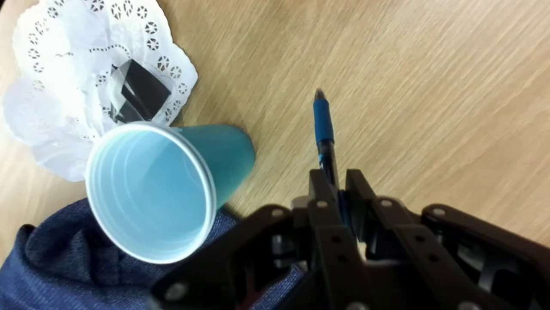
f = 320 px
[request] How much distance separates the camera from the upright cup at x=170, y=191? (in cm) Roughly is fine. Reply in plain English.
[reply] The range from the camera to the upright cup at x=170, y=191 is 28 cm.
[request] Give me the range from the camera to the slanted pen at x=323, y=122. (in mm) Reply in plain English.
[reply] Measured from the camera, the slanted pen at x=323, y=122 is 192 mm away.
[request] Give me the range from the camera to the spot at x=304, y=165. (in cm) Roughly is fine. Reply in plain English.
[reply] In this image, the depth of the spot at x=304, y=165 is roughly 30 cm.
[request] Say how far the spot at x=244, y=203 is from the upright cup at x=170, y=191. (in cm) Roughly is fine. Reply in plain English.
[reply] The upright cup at x=170, y=191 lies at a distance from the spot at x=244, y=203 of about 8 cm.
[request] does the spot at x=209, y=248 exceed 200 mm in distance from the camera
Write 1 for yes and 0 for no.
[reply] 0
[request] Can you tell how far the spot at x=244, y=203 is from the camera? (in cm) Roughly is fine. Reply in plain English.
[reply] The range from the camera to the spot at x=244, y=203 is 33 cm.
